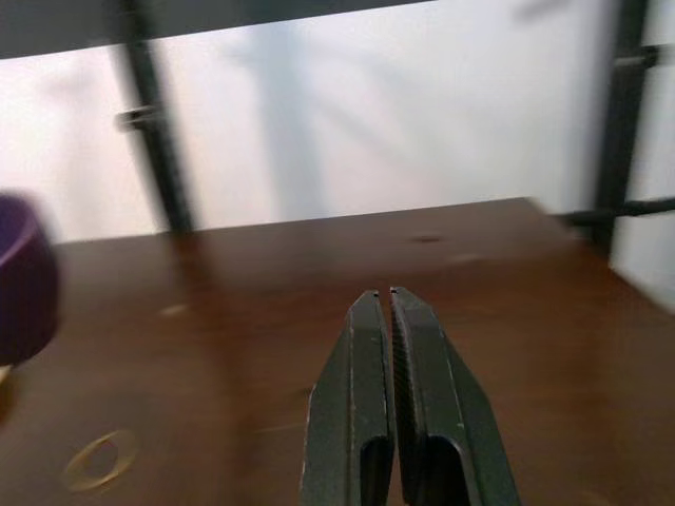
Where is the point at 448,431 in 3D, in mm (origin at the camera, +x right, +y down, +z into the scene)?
(17, 29, 67)

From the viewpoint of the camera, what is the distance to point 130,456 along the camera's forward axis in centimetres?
27.0

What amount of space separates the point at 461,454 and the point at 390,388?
1.5 cm

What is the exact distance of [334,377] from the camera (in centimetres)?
7.7

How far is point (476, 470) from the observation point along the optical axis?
62 mm

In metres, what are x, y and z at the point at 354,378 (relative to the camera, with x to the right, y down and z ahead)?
(0.003, 0.023, 0.074)

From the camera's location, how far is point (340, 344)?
84 mm

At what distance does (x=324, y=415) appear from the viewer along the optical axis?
0.229 ft

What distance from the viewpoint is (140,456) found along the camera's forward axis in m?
0.268

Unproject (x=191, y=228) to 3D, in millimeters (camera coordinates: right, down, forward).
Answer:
(-244, -33, 711)

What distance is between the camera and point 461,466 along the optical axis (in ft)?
0.206

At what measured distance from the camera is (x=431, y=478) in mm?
68

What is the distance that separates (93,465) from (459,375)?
11.18 inches

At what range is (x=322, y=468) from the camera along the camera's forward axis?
0.063m
